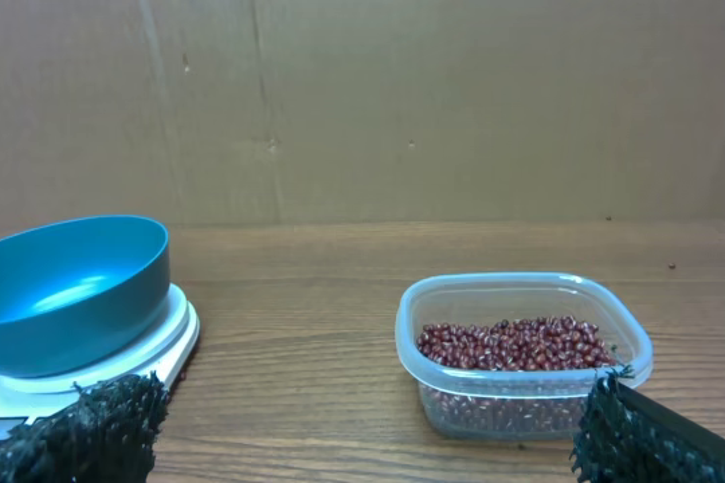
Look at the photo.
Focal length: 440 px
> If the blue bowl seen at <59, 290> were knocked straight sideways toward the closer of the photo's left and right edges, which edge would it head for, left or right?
left
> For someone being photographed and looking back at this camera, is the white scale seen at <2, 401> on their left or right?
right
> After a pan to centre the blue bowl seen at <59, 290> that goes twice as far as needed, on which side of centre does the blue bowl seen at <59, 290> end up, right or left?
right
